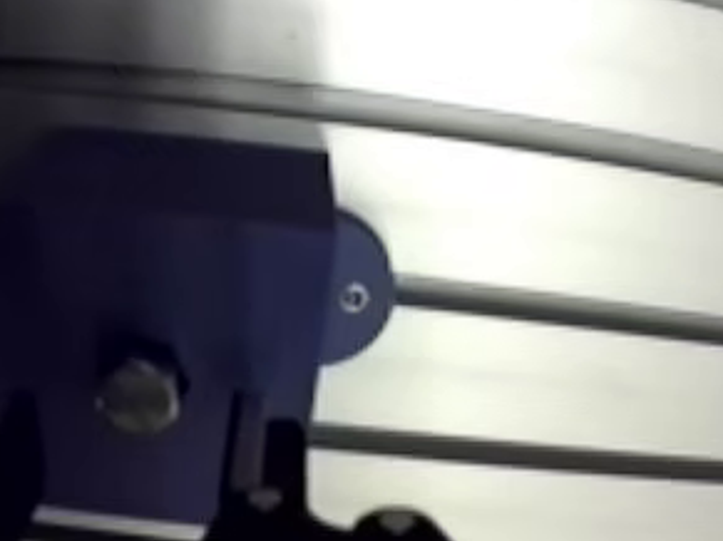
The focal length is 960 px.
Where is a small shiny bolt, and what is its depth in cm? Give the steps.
Position in the image: (135, 403)
Opposite edges: (113, 370), (169, 426)
Size in pixels = sqrt((169 - 113)^2 + (426 - 370)^2) = 79 px
Actual size: about 1.7 cm
Distance = focal length * actual size / size in pixels = 960 * 1.7 / 79 = 20.7 cm
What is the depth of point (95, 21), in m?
0.237
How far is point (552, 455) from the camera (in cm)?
29.8
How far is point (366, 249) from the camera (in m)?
0.253
